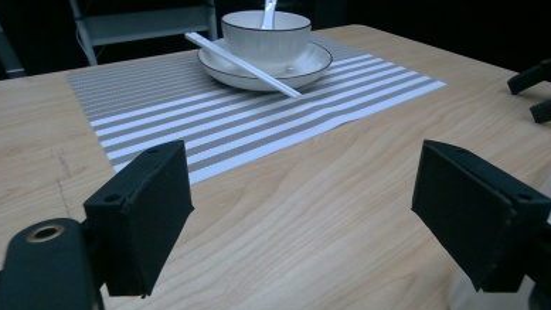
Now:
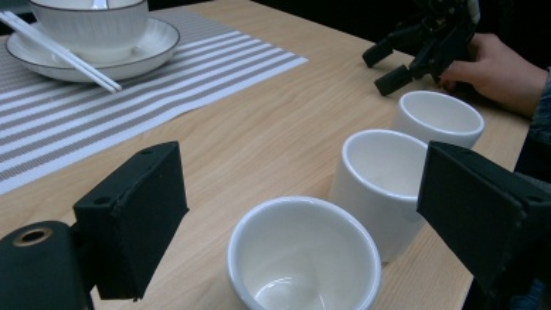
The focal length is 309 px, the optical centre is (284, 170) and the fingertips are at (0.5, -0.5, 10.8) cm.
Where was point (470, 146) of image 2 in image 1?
out of view
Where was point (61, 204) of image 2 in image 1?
[262, 189]
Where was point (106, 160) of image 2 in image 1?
[288, 157]
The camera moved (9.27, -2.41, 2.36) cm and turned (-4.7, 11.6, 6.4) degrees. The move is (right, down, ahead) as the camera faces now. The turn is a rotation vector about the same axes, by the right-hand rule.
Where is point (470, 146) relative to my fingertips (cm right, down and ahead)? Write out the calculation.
In image 1: out of view, so can't triangulate
Estimated depth ~ 22.2 cm
Right of the camera = (x - centre x) * depth / focal length = (470 - 284) * 22.2 / 309 = 13.4 cm
Down from the camera = (y - centre y) * depth / focal length = (146 - 170) * 22.2 / 309 = -1.7 cm
Offset = (right, down, depth) - fingertips = (13.4, -1.7, 22.2) - (0.5, -0.5, 10.8) = (12.9, -1.2, 11.4) cm
Between the fingers? no
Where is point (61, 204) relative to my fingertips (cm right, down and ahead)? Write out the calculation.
In image 1: (262, 189)
Lens distortion: small
Without the rotation = (262, 189) rotated by (4.7, -11.6, -6.4) degrees = (198, 170)
Parallax in x = 198 - 61 = 137 px
Pixels from centre = 198 - 284 = -86 px
Depth = (focal length * move right - pixels from centre * move ahead) / parallax = (309 * 9.27 - (-86) * 2.36) / 137 = (2864.43 - (-202.96)) / 137 = 3067.39 / 137 = 22.4 cm
Right of the camera ~ -16.4 cm
Down from the camera ~ 2.5 cm
Offset = (right, down, depth) - fingertips = (-16.4, 2.5, 22.4) - (0.5, -0.5, 10.8) = (-16.9, 3.0, 11.6) cm
Between the fingers? no
